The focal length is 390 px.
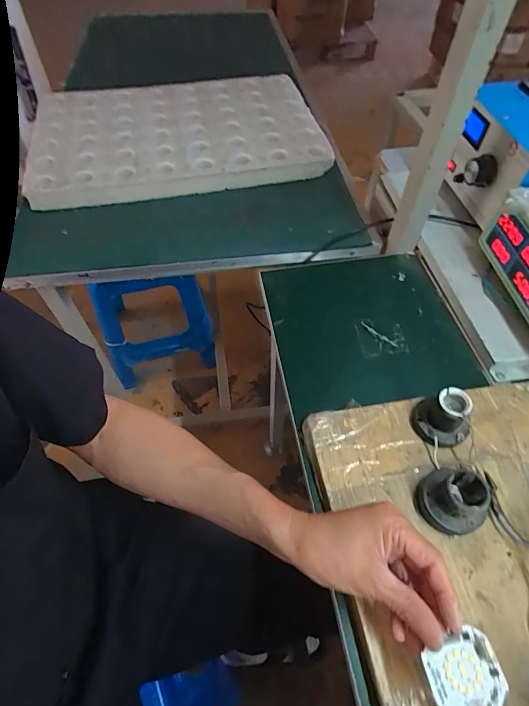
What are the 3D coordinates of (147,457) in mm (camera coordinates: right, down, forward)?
(-121, 108, 402)

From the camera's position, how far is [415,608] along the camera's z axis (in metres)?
0.288

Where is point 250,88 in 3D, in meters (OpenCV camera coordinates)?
(-0.033, -0.623, 0.915)

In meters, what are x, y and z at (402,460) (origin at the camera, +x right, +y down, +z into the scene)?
(0.144, 0.112, 0.409)

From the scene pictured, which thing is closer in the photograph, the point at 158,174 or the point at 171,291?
the point at 158,174

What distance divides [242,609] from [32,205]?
2.424ft

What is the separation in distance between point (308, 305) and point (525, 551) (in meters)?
0.362

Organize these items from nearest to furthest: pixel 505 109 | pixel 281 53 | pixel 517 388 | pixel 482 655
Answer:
1. pixel 482 655
2. pixel 517 388
3. pixel 505 109
4. pixel 281 53

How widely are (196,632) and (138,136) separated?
2.809 ft

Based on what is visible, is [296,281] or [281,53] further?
[281,53]

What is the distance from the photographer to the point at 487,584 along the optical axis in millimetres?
343

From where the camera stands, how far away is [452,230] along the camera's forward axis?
1.975ft

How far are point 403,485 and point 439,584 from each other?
114 mm

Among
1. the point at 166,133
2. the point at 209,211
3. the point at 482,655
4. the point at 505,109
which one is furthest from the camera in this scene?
the point at 166,133

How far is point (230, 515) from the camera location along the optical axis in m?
0.357

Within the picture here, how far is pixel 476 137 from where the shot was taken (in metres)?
0.566

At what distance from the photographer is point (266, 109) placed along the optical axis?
0.842m

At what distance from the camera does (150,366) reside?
4.579 feet

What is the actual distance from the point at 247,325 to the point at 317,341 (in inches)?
45.18

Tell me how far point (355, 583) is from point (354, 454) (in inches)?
5.36

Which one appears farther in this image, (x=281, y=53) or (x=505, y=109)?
(x=281, y=53)

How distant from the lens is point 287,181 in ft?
2.353

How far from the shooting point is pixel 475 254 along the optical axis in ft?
1.871
